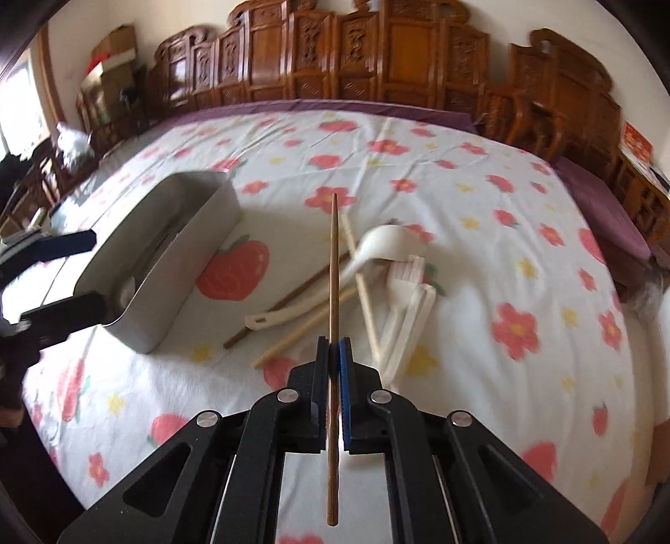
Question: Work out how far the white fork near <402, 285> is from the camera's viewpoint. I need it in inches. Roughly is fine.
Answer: ~8 in

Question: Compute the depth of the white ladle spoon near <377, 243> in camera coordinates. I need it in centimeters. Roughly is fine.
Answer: ~21 cm

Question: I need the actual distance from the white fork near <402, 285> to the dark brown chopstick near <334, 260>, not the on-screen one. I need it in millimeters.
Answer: ~77 mm

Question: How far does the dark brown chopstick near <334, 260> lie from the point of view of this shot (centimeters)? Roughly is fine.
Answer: ~16 cm

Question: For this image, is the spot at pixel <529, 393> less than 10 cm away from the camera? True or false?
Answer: false

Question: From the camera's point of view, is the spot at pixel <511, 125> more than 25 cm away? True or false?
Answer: true

